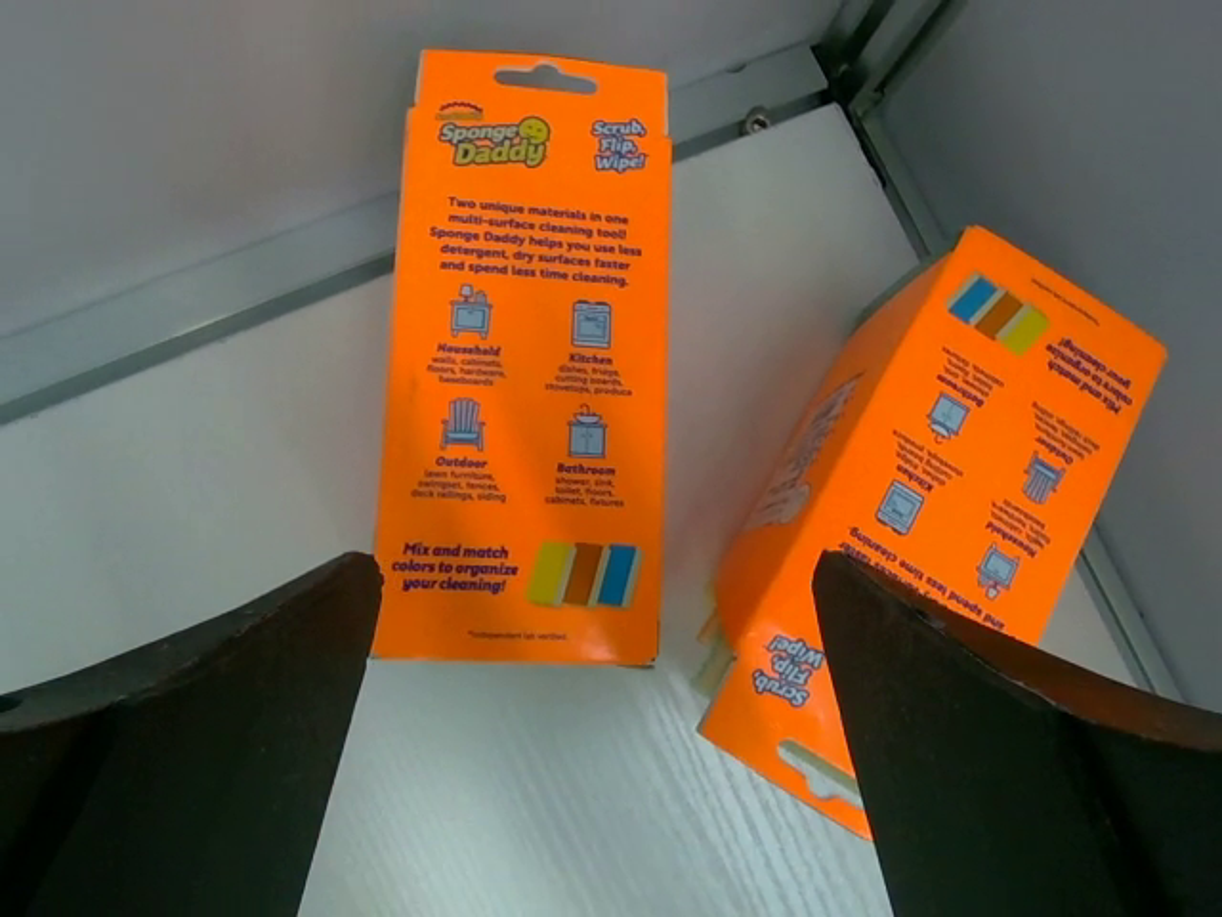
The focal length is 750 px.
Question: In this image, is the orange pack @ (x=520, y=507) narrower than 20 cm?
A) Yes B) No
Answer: A

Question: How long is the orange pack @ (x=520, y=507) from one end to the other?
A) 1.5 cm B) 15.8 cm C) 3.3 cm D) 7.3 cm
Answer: B

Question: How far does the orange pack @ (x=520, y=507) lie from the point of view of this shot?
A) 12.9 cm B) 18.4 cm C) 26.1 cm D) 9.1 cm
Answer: B

